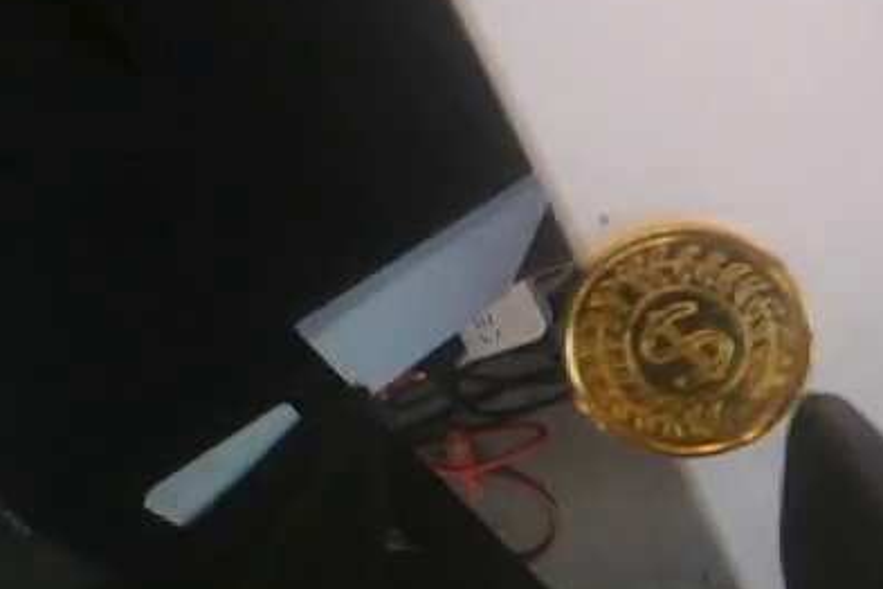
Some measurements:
Width-wise, the gold coin comes in at 1.3 inches.
Relative to the camera, the gold coin sits at a depth of 5.9 inches.
